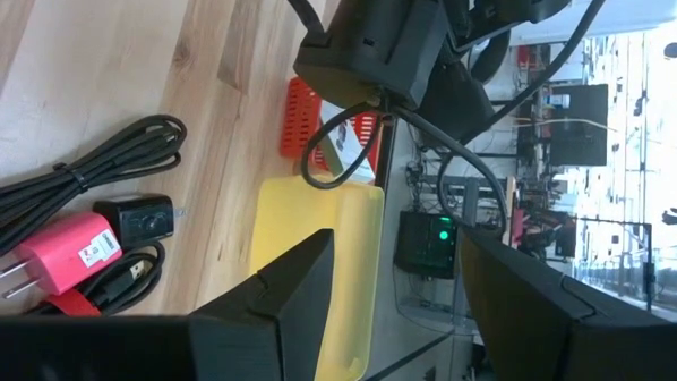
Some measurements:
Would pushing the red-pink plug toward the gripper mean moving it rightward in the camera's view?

yes

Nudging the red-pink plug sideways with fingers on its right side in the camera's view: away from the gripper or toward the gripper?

away from the gripper

